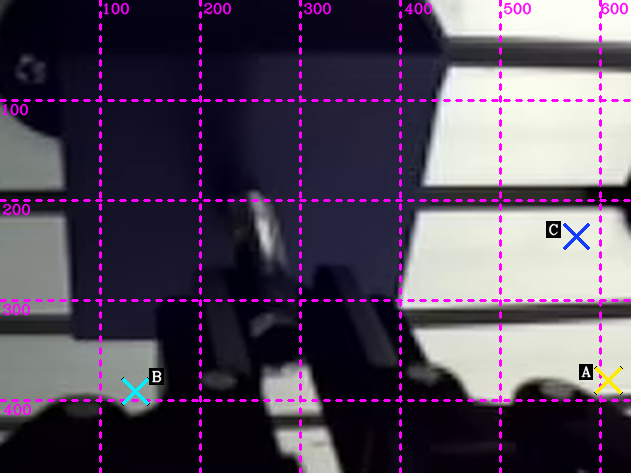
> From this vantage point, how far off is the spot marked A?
37.9 cm.
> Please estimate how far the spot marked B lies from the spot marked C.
15.7 cm.
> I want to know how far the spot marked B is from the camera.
34.5 cm.
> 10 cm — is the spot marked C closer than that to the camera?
No.
